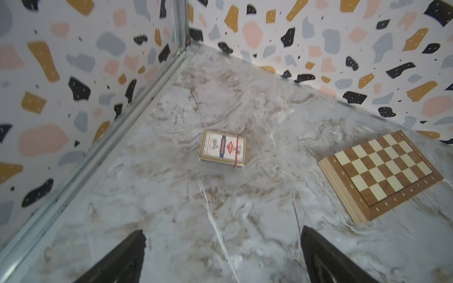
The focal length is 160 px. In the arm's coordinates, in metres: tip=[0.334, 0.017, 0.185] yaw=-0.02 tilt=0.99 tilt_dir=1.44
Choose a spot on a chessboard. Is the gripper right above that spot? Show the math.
Chessboard: at (378, 173)
Going straight down, the gripper lands at: (204, 240)
Error right in the picture ≈ 0.339 m
Error up in the picture ≈ 0.111 m
Picture right, in the arm's axes = (cos(yaw), sin(yaw)) = (cos(-0.02), sin(-0.02)) = (1.000, -0.020)
Picture up, in the arm's axes = (-sin(yaw), cos(yaw)) = (0.020, 1.000)
Move = error right * picture right + error up * picture up = 0.339 * (1.000, -0.020) + 0.111 * (0.020, 1.000) = (0.341, 0.104) m
Goal = tip + move = (0.334, 0.017) + (0.341, 0.104) = (0.675, 0.121) m
Length of the move = sqrt(0.341^2 + 0.104^2) = 0.357 m
Lined up (within 0.02 m)? 0.357 >= 0.02, so no
